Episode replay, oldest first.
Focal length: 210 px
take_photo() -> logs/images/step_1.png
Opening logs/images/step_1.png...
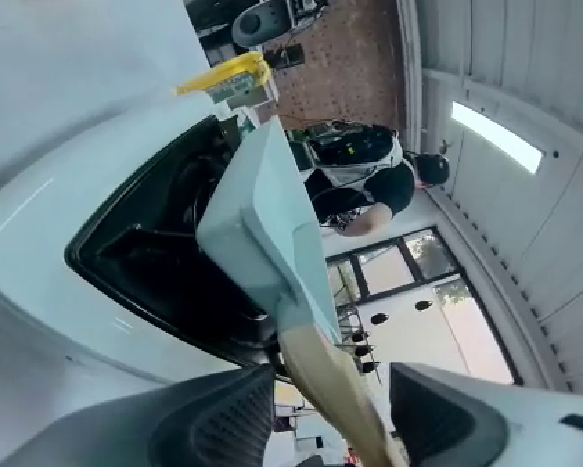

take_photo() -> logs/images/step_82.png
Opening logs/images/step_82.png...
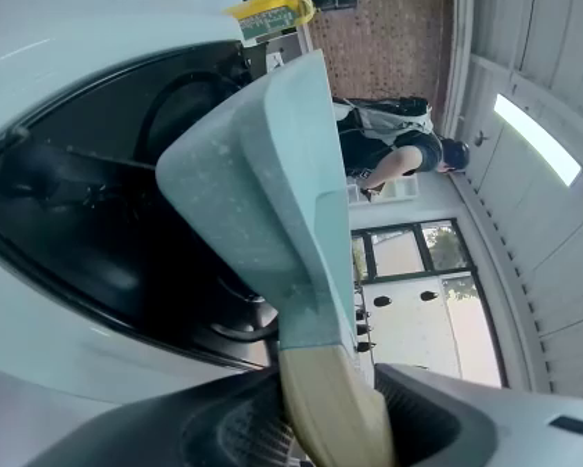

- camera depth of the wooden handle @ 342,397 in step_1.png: 0.07 m.
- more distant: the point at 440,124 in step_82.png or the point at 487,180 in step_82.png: The point at 440,124 in step_82.png.
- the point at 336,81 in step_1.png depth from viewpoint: 2.56 m.
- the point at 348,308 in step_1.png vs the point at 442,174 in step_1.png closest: The point at 442,174 in step_1.png.
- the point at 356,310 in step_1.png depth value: 2.43 m.
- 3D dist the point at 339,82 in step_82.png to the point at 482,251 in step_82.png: 3.01 m.
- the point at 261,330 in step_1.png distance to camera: 0.16 m.
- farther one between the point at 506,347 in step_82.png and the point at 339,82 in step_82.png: The point at 339,82 in step_82.png.
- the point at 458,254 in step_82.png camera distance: 2.42 m.
